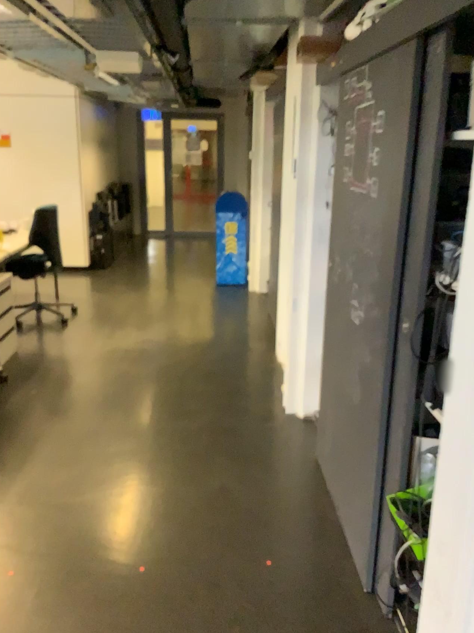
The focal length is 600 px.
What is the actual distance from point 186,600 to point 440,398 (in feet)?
3.85

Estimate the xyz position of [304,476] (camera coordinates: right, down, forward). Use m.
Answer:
(0.33, 0.80, 2.99)

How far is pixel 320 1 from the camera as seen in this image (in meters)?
2.52

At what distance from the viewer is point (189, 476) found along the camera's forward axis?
2981 millimetres

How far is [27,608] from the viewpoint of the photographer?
2133mm

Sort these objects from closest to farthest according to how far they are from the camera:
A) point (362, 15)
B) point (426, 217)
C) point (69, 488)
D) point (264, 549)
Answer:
point (426, 217) → point (362, 15) → point (264, 549) → point (69, 488)

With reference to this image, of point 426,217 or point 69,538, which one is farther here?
point 69,538

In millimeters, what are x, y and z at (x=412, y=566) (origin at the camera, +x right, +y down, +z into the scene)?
(577, 819, 1965)

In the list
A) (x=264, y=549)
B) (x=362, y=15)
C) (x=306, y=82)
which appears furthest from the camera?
(x=306, y=82)

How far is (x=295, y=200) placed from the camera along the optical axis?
11.0 ft

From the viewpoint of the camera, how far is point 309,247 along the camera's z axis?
3265 millimetres

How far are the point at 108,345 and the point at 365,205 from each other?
2.96 m

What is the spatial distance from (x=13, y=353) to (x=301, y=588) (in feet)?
9.96

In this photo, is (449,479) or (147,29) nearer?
(449,479)

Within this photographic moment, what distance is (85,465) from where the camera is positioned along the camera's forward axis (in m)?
3.07

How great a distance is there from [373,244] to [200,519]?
141 cm

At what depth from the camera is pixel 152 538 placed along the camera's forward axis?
2.51 m

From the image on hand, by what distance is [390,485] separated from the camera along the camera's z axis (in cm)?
205

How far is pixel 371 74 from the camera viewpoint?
83.1 inches

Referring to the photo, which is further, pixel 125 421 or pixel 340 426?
pixel 125 421

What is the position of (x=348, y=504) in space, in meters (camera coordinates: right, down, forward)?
(0.47, 0.79, 2.51)

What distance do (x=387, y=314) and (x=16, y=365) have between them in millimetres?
3147

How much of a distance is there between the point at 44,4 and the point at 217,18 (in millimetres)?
816
